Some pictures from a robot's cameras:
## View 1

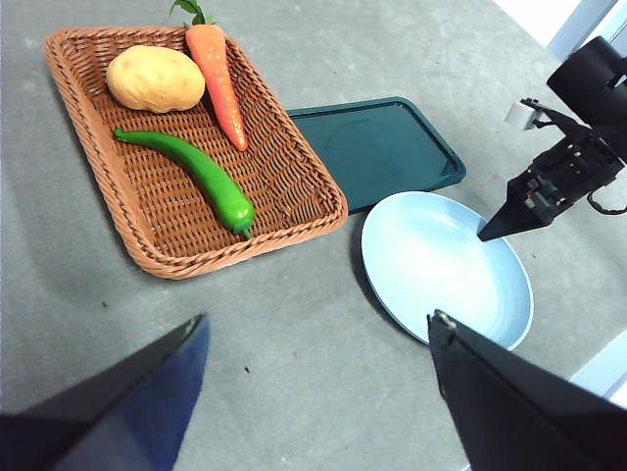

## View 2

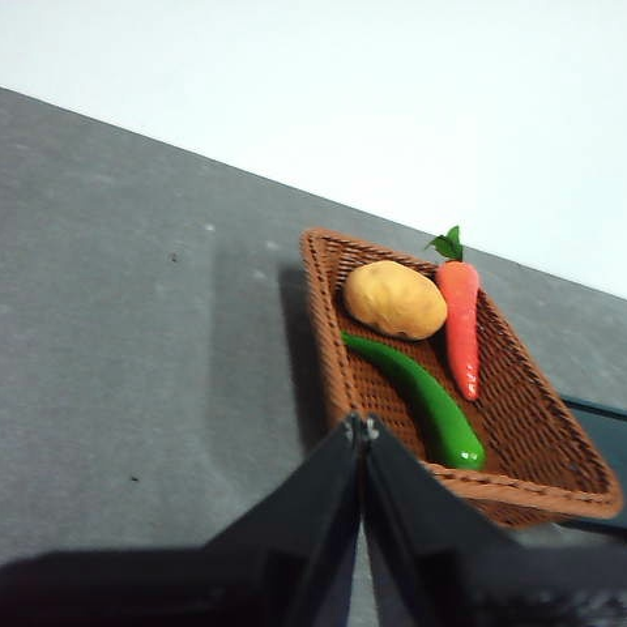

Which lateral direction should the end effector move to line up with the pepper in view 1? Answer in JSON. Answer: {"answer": "left"}
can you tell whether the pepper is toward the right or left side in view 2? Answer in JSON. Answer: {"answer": "right"}
